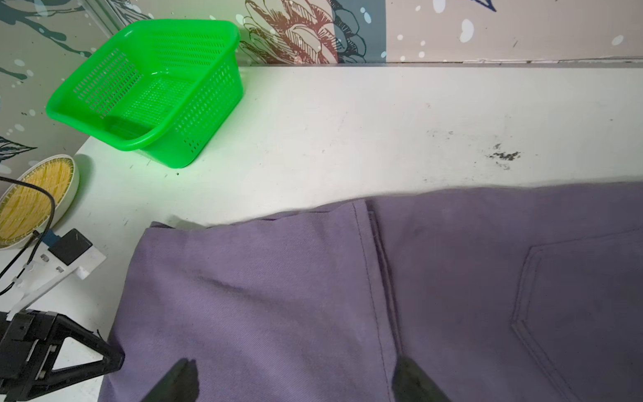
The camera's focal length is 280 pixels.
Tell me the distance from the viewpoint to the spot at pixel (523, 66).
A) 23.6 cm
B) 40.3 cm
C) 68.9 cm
B) 40.3 cm
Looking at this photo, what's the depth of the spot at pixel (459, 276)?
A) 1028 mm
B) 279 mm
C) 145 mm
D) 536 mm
B) 279 mm
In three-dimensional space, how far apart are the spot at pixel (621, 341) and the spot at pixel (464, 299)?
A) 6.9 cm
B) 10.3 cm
B) 10.3 cm
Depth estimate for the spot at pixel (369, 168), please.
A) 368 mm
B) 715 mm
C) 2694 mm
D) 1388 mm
A) 368 mm
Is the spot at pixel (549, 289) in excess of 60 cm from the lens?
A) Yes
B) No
B) No
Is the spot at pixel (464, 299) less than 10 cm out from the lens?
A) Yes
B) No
B) No
